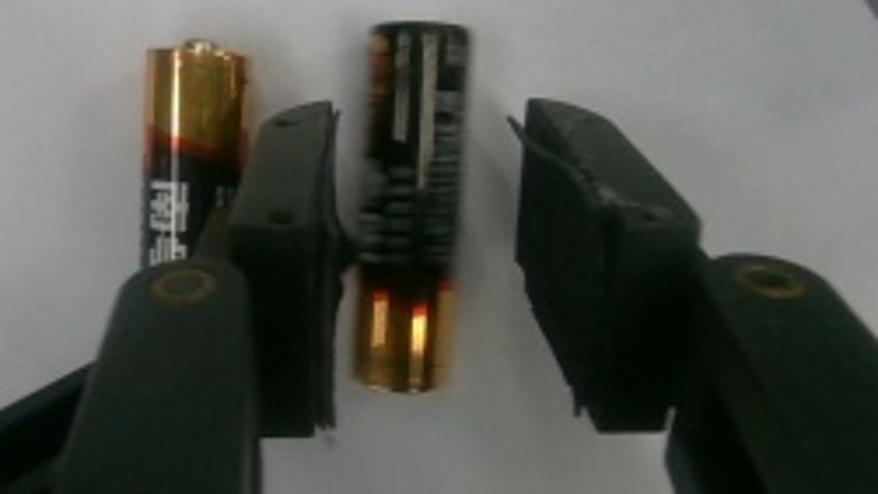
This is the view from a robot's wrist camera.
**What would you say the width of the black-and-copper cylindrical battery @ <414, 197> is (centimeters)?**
1.3 cm

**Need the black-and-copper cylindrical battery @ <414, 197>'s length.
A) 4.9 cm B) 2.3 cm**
A) 4.9 cm

